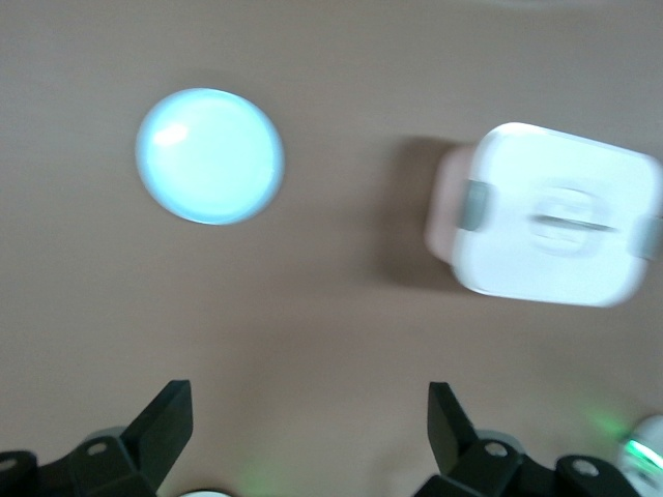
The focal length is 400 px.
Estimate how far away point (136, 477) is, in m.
0.087
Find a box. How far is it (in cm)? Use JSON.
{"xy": [548, 213], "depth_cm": 56.6}
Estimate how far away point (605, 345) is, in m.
0.866
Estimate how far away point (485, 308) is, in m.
0.761
